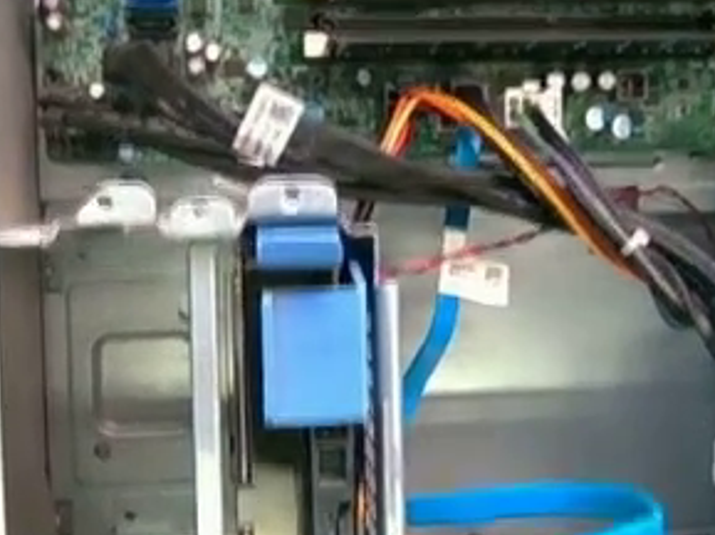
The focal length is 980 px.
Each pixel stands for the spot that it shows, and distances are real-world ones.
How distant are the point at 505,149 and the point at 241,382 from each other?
0.128 metres

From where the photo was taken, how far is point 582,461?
1.205 ft

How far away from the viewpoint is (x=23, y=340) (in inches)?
12.17

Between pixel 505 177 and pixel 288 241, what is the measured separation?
0.123 m

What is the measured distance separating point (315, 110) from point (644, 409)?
0.544ft

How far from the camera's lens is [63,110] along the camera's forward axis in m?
0.292

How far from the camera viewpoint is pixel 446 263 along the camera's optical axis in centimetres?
29.5

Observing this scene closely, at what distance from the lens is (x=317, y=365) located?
0.194 meters

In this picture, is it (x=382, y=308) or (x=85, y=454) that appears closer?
(x=382, y=308)

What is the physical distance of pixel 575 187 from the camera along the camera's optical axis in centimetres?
29.0

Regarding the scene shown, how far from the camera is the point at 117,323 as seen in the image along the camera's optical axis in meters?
0.342

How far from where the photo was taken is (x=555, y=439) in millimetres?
366

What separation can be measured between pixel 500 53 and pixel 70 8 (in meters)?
0.144

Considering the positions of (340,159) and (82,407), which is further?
(82,407)

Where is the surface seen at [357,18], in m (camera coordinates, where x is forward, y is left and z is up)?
(0.318, 0.000, 0.081)

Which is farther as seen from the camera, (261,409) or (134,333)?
(134,333)

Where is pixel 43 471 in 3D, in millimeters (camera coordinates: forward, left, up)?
(323, 104, -67)
